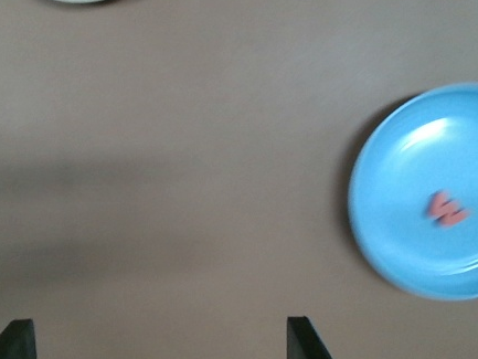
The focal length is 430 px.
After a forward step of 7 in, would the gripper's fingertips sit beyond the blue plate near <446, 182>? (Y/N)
N
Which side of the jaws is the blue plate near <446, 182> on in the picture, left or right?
Right
